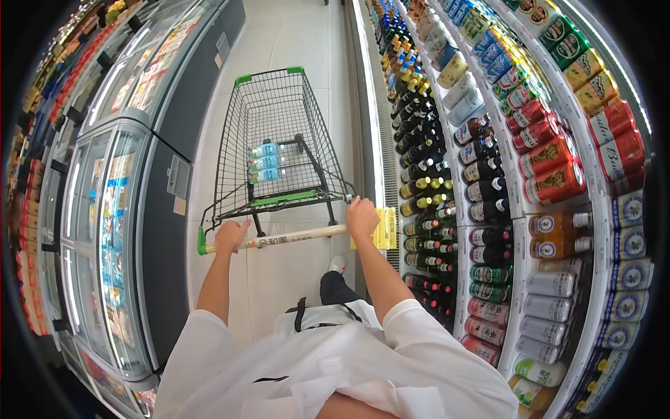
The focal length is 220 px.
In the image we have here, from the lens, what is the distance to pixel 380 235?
1.090 metres

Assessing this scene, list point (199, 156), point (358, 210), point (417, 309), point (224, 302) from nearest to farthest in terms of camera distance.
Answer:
point (417, 309) < point (224, 302) < point (358, 210) < point (199, 156)

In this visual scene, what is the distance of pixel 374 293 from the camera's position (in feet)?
1.289

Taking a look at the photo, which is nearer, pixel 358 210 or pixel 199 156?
pixel 358 210

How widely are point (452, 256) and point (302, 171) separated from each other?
91.1 cm

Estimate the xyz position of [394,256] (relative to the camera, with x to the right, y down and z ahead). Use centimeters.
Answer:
(32.8, 25.2, 108.5)

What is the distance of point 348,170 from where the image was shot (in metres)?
1.649

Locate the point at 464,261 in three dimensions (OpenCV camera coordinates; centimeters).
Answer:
(50.8, 20.4, 70.1)

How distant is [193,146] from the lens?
1456mm

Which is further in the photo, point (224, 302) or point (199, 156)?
point (199, 156)

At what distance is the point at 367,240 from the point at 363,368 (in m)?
0.316

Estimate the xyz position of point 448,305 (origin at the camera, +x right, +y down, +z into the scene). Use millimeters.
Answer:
(561, 465, 850)

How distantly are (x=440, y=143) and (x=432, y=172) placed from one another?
17.4cm

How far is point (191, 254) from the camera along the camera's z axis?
1.335m

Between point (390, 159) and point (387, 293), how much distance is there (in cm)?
93.3

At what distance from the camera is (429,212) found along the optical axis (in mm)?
1021

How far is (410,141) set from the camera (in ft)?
3.254

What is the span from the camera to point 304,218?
1475mm

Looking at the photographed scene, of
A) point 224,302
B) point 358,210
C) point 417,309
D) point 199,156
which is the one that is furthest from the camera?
point 199,156

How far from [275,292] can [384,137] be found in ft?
4.164

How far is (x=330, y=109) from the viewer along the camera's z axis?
1.675m

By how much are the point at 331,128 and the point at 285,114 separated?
23.03 inches
